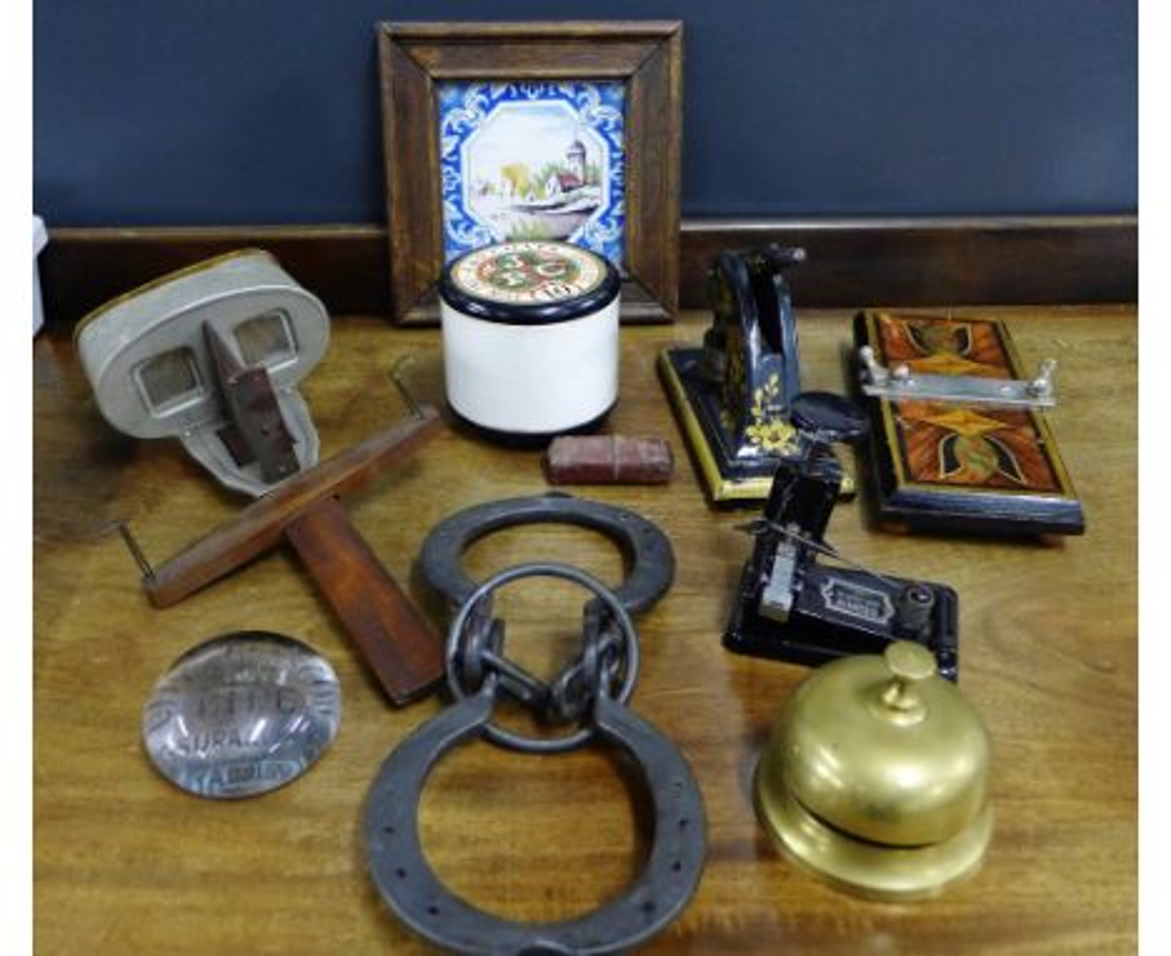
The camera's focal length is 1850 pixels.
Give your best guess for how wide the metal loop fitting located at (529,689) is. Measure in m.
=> roughly 0.080 m
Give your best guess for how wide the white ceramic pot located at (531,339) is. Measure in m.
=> roughly 0.098 m
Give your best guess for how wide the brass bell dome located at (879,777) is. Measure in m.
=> roughly 0.096 m
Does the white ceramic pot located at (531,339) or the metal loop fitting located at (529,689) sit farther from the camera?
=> The white ceramic pot is more distant.
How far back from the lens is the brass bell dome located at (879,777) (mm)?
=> About 710 mm from the camera.
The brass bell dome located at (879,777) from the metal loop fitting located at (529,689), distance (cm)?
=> ~15.5 cm
